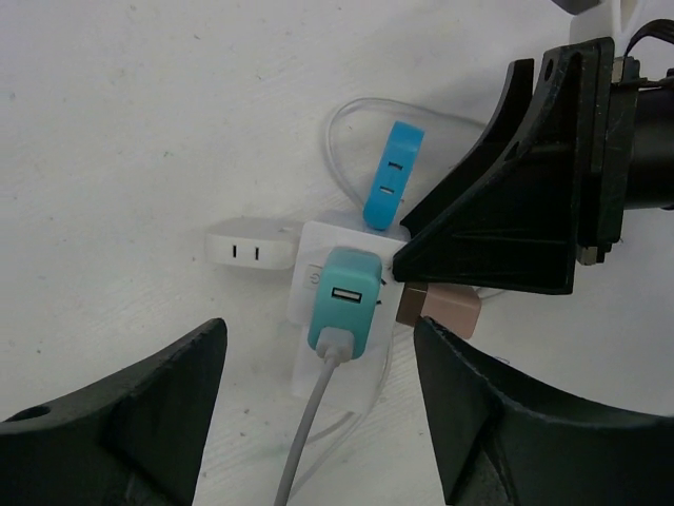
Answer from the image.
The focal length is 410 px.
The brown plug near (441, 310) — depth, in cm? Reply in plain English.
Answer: The scene depth at the brown plug near (441, 310) is 22.6 cm.
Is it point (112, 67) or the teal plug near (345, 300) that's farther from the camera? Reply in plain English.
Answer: Given point (112, 67) and the teal plug near (345, 300), the farther one from the lens is point (112, 67).
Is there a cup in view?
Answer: No, there isn't.
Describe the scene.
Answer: Several colored plug adapters are gathered around a white power unit on a pale, speckled surface, with light-colored cables running from it. Black gripper fingers reach in from the bottom corners. Another black gripper comes in from the right, close to the adapters.
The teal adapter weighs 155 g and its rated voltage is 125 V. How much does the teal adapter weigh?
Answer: The teal adapter weighs 155 g.
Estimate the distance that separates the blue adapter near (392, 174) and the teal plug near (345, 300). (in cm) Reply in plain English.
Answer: distance from the blue adapter near (392, 174) to the teal plug near (345, 300) is roughly 7.2 cm
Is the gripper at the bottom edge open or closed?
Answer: It is open.
